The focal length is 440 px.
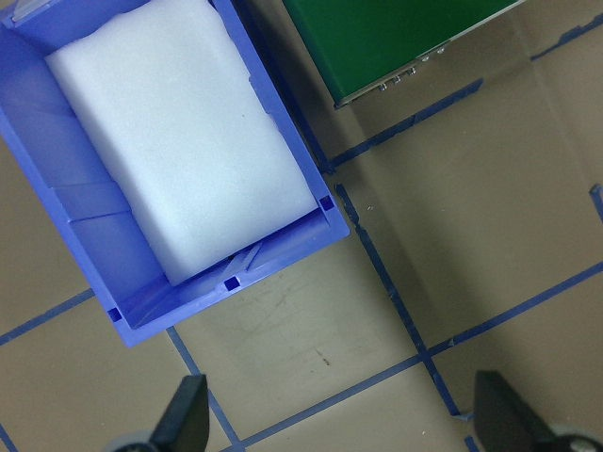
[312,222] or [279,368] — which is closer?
[312,222]

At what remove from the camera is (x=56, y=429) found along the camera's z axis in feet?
1.683

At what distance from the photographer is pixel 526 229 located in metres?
0.470

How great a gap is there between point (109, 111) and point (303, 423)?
39.9 cm

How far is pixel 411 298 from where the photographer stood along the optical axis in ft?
1.584

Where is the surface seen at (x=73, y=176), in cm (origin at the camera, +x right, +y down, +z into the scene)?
(-20.0, -4.3, 37.6)

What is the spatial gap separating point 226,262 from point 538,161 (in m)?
0.346

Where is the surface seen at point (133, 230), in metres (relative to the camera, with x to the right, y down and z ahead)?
(-0.169, 0.004, 0.429)

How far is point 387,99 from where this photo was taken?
456 millimetres

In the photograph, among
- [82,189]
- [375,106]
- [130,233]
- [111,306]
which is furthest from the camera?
[375,106]

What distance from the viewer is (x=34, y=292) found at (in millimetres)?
491

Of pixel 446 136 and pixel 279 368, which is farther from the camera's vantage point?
pixel 279 368

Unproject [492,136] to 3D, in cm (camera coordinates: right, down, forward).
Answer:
(19.7, -9.5, 45.8)

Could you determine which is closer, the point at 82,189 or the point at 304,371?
the point at 82,189

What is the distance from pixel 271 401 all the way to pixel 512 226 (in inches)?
13.07

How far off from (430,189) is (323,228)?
17.2cm

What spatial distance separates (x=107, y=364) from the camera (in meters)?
0.500

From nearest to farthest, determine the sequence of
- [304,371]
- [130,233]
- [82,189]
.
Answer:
[82,189], [130,233], [304,371]

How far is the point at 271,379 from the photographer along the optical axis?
1.636ft

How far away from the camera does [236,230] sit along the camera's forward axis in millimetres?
443

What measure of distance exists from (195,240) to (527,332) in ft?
1.233

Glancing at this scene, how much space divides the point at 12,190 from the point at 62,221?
0.637 feet

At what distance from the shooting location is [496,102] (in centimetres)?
45.4
